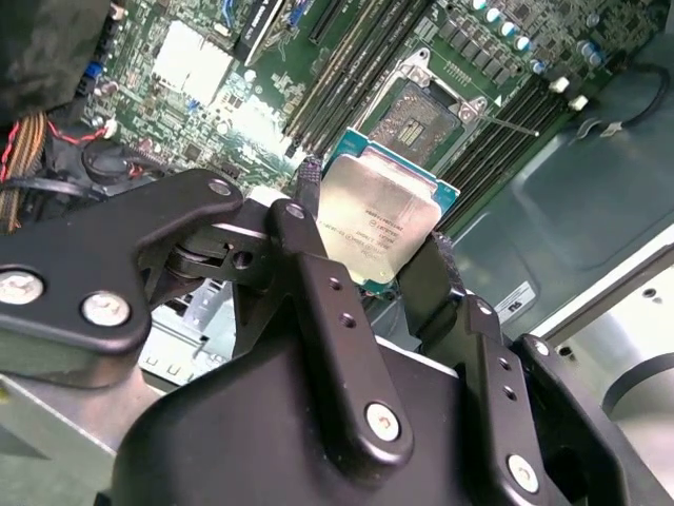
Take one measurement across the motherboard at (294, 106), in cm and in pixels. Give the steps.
True size: about 36.6 cm
Endpoints: (87, 106), (585, 106)
Size in the image = 585 - 87 = 498 px
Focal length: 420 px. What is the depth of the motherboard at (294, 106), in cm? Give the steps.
Depth = focal length * true size / size in the image = 420 * 36.6 / 498 = 30.9 cm
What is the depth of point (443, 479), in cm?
6.7
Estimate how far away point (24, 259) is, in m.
0.06
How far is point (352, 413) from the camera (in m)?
0.06
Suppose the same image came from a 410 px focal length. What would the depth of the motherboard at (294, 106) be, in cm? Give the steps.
Depth = focal length * true size / size in the image = 410 * 36.6 / 498 = 30.1 cm
